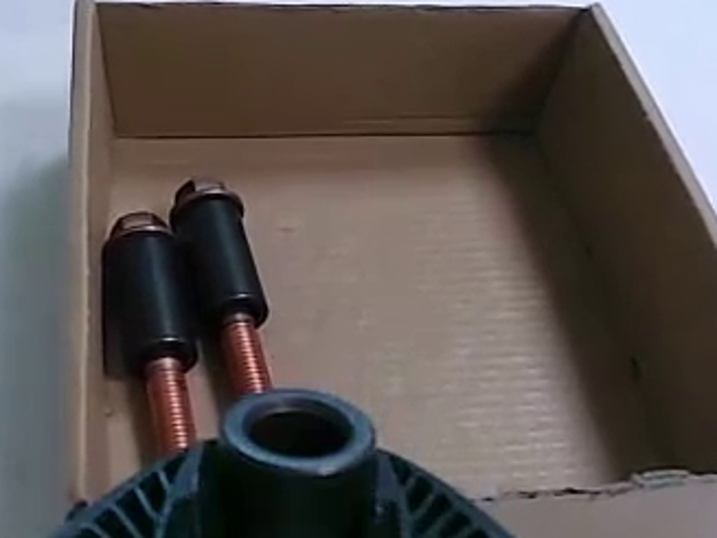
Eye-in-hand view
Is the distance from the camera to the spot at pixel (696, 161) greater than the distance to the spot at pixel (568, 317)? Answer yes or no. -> Yes
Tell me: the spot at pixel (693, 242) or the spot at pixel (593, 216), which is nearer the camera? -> The spot at pixel (693, 242)
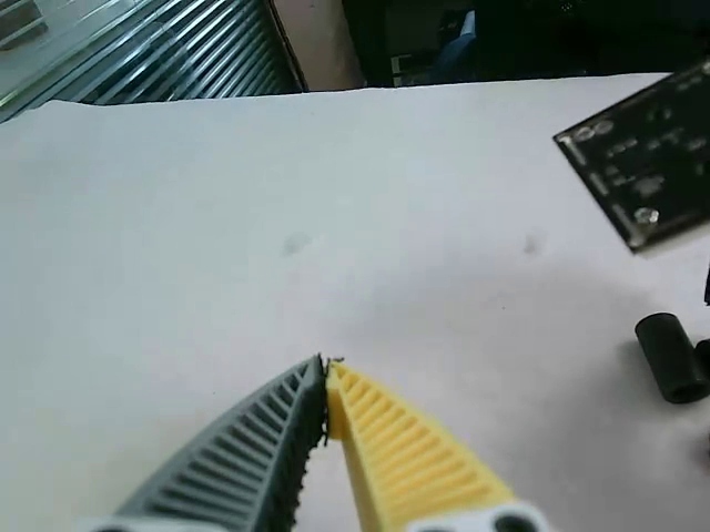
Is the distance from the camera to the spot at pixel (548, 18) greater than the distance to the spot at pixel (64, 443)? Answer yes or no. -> Yes
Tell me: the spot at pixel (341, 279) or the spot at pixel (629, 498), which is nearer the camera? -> The spot at pixel (629, 498)
